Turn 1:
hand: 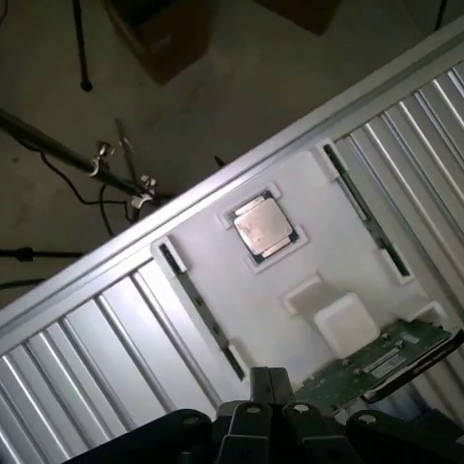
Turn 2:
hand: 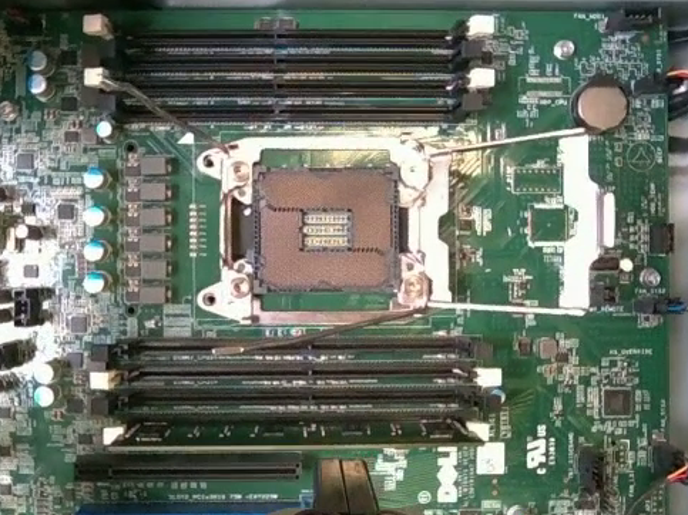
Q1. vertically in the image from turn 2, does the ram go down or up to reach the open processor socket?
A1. up

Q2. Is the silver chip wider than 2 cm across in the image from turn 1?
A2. yes

